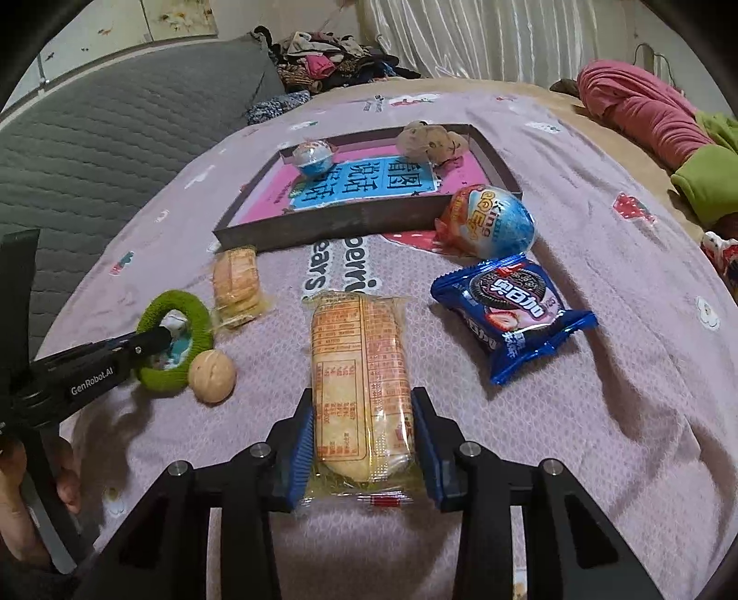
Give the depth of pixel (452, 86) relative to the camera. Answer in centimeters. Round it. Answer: roughly 79 cm
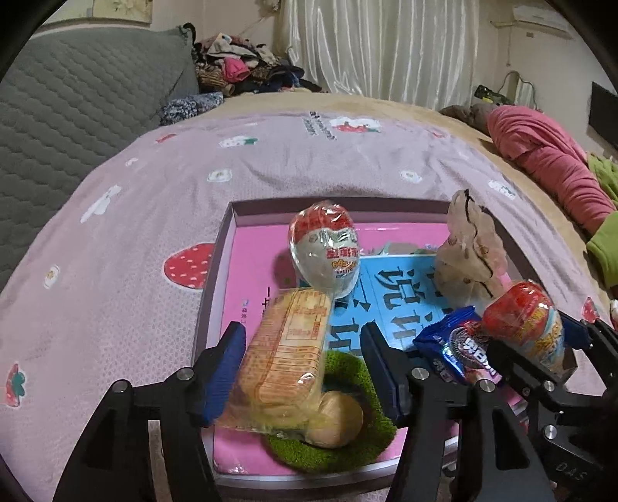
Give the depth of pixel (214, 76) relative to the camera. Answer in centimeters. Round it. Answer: roughly 103 cm
